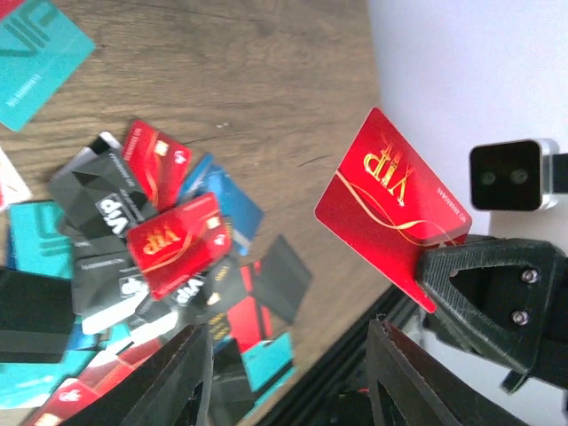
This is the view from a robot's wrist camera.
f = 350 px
the surface at (215, 43) depth (from camera): 325 mm
the surface at (94, 178) depth (from camera): 242 mm
the surface at (31, 97) depth (from camera): 218 mm
the surface at (497, 384) depth (from camera): 630 mm
the surface at (498, 229) depth (from camera): 220 mm
